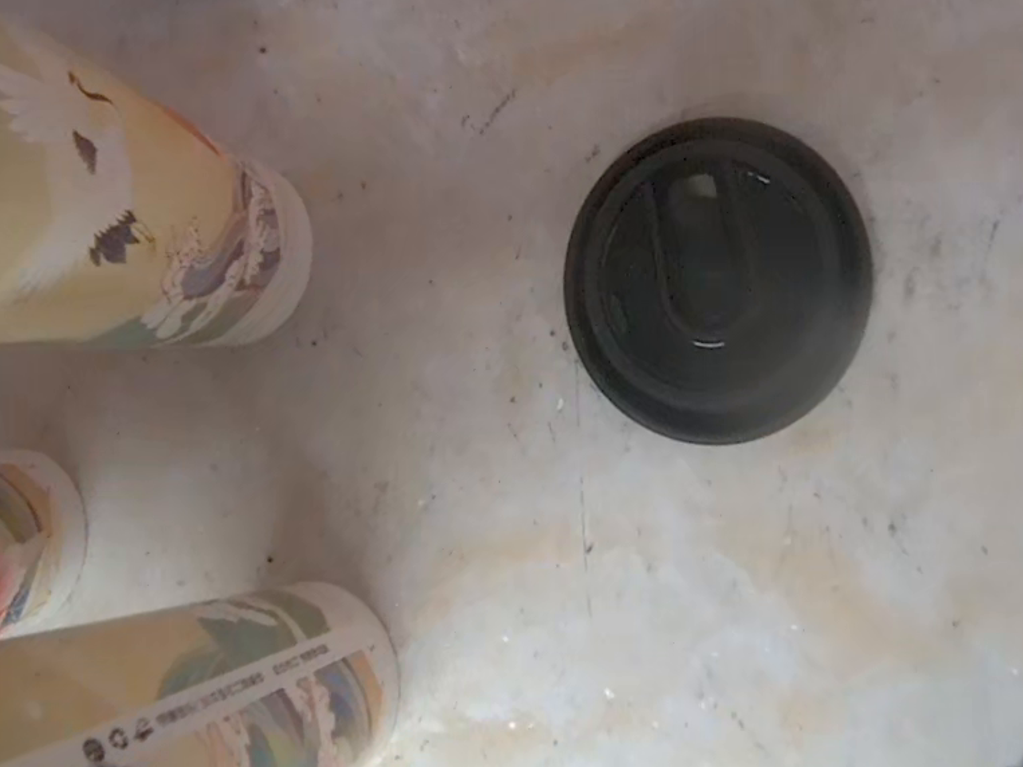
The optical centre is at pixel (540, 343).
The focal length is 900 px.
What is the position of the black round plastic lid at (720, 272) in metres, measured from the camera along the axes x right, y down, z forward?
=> [0.045, -0.015, 0.259]
